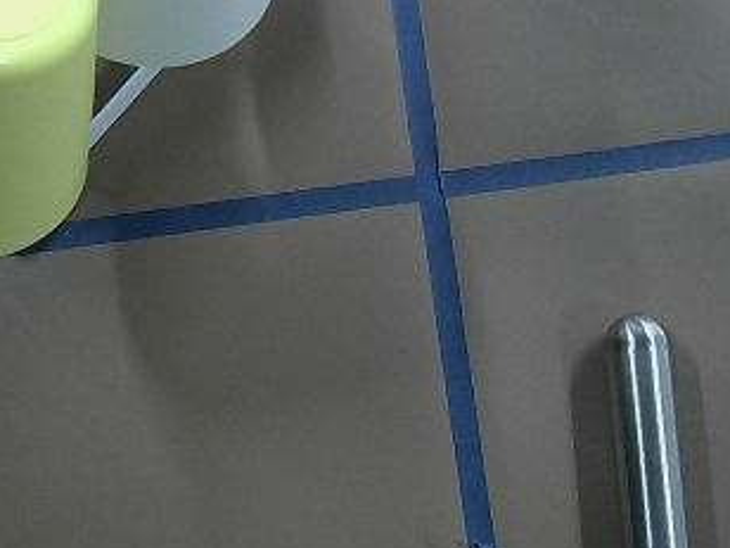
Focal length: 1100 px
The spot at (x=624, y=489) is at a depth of 38 centimeters.
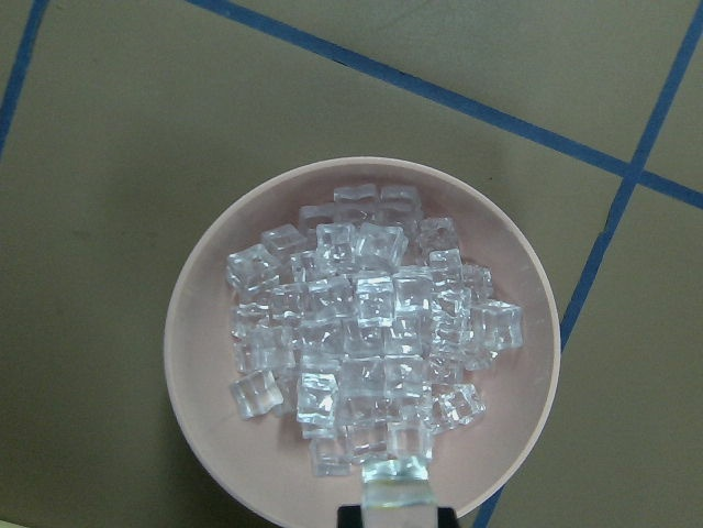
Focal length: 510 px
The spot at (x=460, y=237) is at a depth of 30 centimeters.
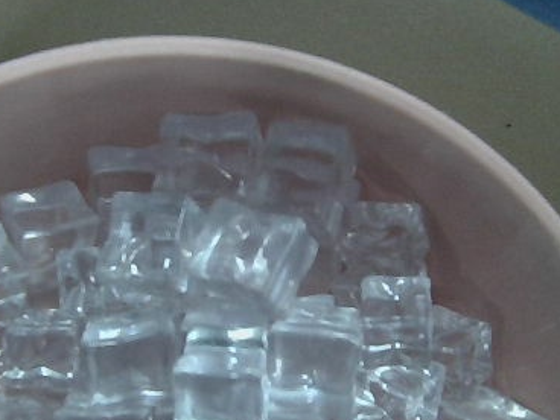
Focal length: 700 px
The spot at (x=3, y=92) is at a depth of 14 centimeters.
